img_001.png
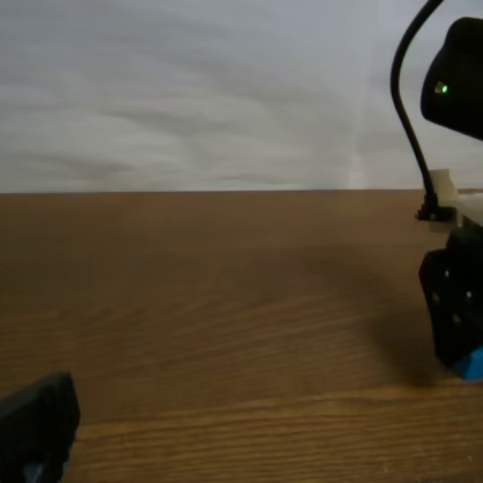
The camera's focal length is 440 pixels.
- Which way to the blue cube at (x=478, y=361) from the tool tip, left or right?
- right
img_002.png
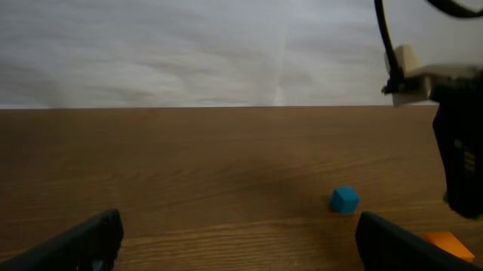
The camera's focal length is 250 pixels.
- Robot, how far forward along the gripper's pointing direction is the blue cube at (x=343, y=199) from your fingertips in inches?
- 7.8 inches
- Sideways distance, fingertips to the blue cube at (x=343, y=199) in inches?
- right 5.7 inches
